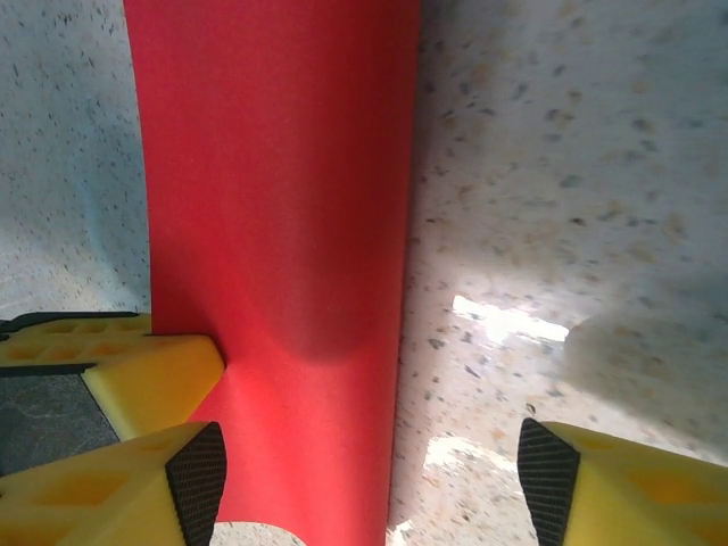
distance camera the spot at (129,435) Answer: That's 4.9 inches.
Determine whether the spot at (126,54) or the spot at (496,294) is closer to the camera. Answer: It looks like the spot at (496,294) is nearer.
Check which of the spot at (349,190) and the spot at (643,140) is farther from the camera. Answer: The spot at (349,190), I'd say.
Compute the depth difference, the spot at (308,229) minus the spot at (586,19). Answer: 1.2 inches more distance.
What is the direct line distance between the spot at (308,229) and the spot at (496,294)? Answer: Just about 1.9 inches.
